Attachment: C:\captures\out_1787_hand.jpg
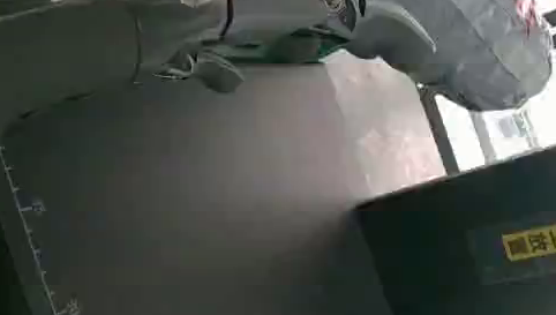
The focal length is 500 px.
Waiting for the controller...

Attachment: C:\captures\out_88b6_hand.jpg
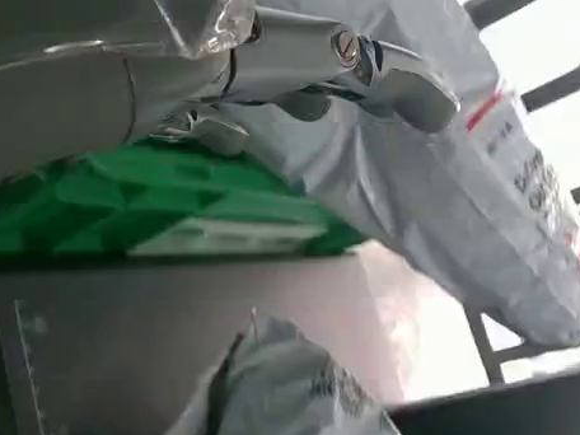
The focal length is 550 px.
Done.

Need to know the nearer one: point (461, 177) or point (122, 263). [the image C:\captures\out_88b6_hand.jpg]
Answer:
point (461, 177)
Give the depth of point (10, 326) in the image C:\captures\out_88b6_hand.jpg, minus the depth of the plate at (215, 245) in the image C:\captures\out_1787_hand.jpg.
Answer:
-3.5 in
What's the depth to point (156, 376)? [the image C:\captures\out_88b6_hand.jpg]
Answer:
10.8 in
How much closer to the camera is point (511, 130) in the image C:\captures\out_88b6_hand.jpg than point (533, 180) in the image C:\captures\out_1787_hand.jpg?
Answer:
5.2 in
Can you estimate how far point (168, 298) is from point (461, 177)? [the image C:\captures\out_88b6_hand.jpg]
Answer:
6.9 in
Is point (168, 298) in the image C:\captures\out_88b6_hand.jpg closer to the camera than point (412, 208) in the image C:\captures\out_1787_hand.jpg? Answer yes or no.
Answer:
yes
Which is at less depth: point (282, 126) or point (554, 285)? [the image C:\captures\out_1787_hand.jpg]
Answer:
point (554, 285)
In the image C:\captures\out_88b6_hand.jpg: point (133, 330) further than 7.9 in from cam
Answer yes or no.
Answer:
yes
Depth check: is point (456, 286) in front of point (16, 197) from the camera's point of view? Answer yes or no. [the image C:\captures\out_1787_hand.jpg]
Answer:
no
